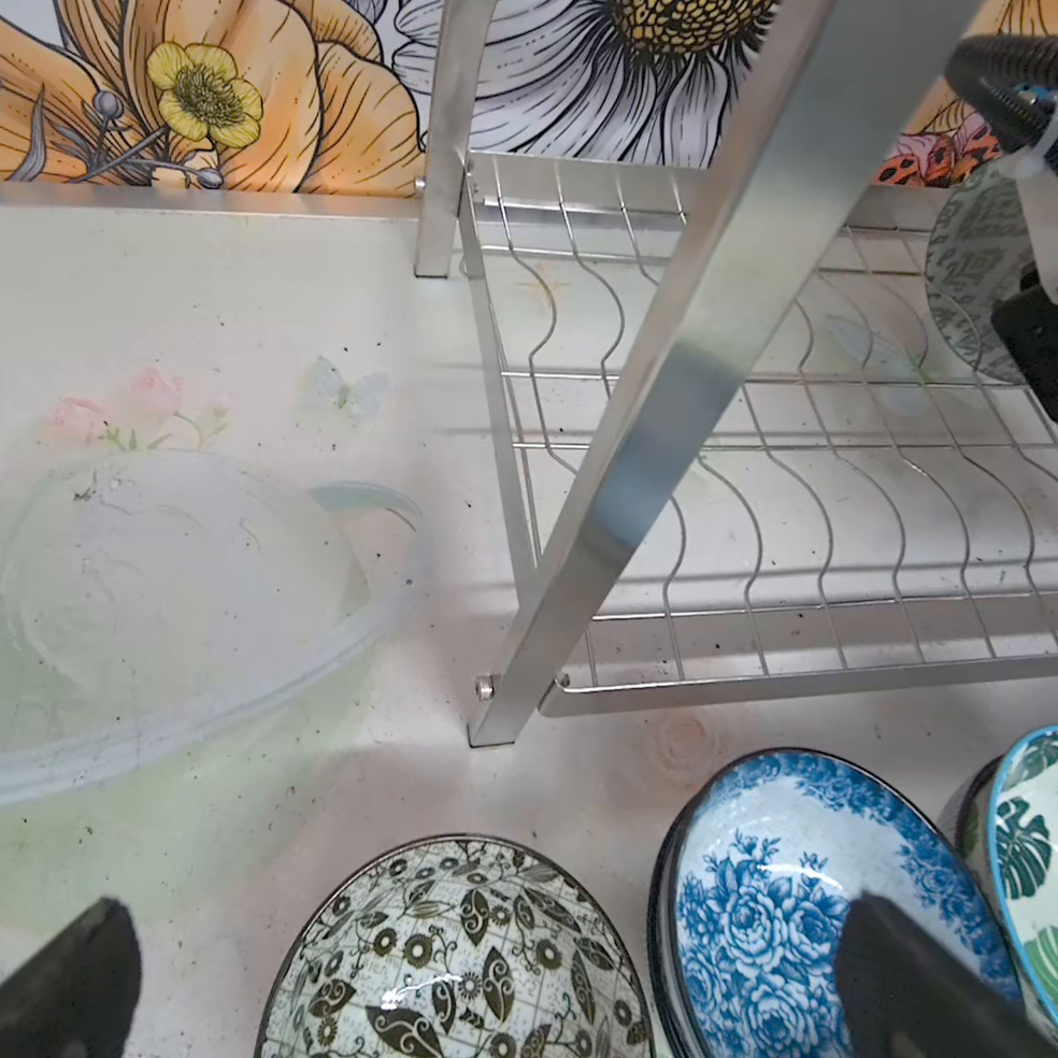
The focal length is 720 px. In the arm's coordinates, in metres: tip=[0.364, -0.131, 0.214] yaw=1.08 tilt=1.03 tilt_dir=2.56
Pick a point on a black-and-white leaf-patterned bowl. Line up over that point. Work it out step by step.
Black-and-white leaf-patterned bowl: pixel (458, 1033)
Where the gripper would land: (399, 996)
Offset right in the image: about 0.022 m
Offset up in the image: about -0.011 m
Image right, in the arm's axes = (cos(yaw), sin(yaw)) = (cos(1.08), sin(1.08)) = (0.471, 0.882)
Image up, in the arm's axes = (-sin(yaw), cos(yaw)) = (-0.882, 0.471)
Move = offset right * image right + offset up * image up = 0.022 * (0.471, 0.882) + (-0.011) * (-0.882, 0.471) = (0.020, 0.014) m
New position = tip + move = (0.364, -0.131) + (0.020, 0.014) = (0.384, -0.117) m
Distance to move = sqrt(0.020^2 + 0.014^2) = 0.024 m
Lined up before the move (within 0.02 m)? 0.024 >= 0.02, so no
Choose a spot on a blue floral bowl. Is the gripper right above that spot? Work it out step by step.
Blue floral bowl: pixel (795, 837)
Where the gripper would land: (399, 996)
Offset right in the image: about 0.146 m
Offset up in the image: about 0.047 m
Image right, in the arm's axes = (cos(yaw), sin(yaw)) = (cos(1.08), sin(1.08)) = (0.471, 0.882)
Image up, in the arm's axes = (-sin(yaw), cos(yaw)) = (-0.882, 0.471)
Move = offset right * image right + offset up * image up = 0.146 * (0.471, 0.882) + 0.047 * (-0.882, 0.471) = (0.027, 0.151) m
New position = tip + move = (0.364, -0.131) + (0.027, 0.151) = (0.391, 0.020) m
Distance to move = sqrt(0.027^2 + 0.151^2) = 0.153 m
Lined up (within 0.02 m)? 0.153 >= 0.02, so no
